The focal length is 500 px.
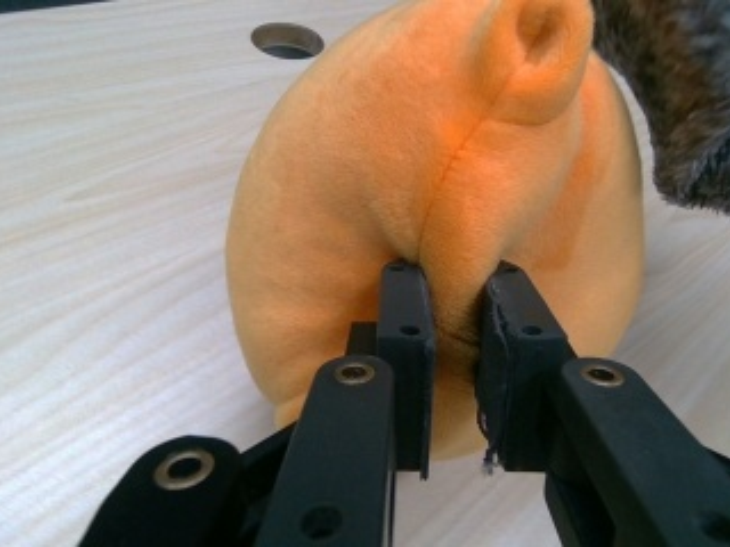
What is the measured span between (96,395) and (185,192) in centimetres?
10.4

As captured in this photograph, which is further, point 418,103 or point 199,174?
point 199,174

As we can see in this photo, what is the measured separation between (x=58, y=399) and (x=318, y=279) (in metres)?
0.13

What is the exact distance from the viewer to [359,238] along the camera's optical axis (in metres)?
0.10

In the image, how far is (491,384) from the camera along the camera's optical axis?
8.2cm

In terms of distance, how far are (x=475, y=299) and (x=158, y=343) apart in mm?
144

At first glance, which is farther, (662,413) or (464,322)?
(464,322)

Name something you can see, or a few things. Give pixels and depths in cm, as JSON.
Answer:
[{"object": "orange plush toy", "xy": [436, 192], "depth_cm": 8.8}]

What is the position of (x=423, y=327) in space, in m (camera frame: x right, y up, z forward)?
(0.009, -0.009, 0.079)

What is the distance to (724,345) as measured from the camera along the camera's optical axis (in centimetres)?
23.0

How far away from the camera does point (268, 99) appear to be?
0.30m

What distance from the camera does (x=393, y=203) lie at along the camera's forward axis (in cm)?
9.1

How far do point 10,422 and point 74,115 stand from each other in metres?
0.17

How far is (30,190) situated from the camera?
0.761 feet

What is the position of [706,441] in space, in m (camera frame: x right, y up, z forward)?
(0.144, -0.071, 0.197)

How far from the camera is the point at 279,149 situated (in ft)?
0.33

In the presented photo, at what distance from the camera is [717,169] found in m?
0.15
